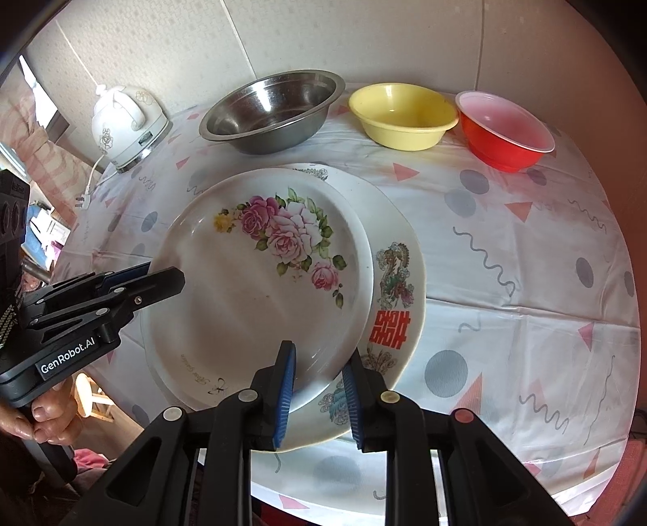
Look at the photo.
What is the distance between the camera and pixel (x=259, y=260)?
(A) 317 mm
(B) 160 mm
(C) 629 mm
B
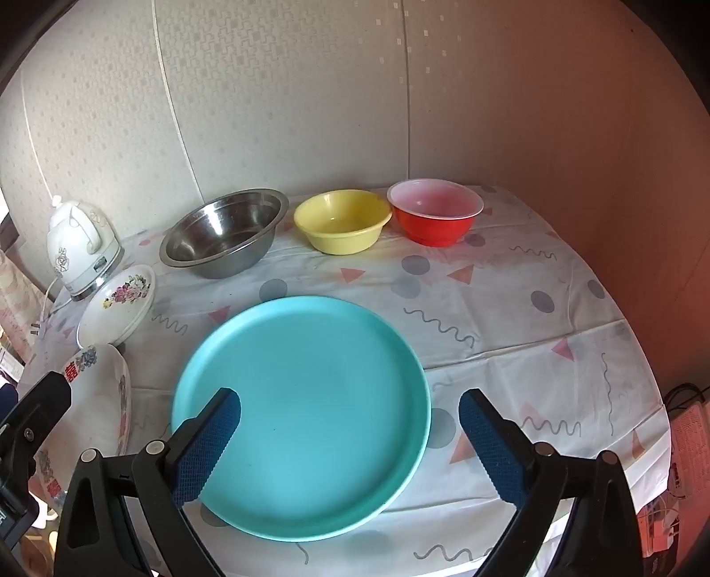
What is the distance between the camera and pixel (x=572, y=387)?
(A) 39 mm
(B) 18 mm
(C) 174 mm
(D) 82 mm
C
